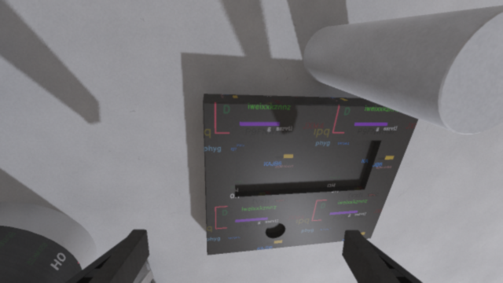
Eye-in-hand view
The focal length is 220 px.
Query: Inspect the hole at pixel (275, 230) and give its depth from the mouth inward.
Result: 0.4cm
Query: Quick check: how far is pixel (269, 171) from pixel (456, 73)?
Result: 8.3cm
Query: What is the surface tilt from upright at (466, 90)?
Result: 90°
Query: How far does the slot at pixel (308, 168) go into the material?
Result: 0.4cm
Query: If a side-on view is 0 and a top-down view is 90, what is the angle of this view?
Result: 63°
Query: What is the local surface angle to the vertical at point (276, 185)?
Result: 90°
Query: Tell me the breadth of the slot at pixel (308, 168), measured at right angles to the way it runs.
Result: 3.1cm
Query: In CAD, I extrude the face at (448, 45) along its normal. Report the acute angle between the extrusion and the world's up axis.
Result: 90°
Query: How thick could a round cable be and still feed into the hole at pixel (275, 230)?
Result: 1.2cm
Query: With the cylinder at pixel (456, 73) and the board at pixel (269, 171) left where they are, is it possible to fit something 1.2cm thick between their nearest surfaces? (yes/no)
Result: No
